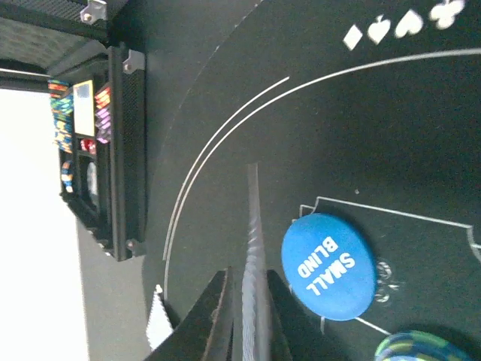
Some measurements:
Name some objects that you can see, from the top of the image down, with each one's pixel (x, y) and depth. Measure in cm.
1. black case: [43, 40]; 28.3 cm
2. blue small blind button: [327, 263]; 13.1 cm
3. white playing card: [159, 327]; 28.5 cm

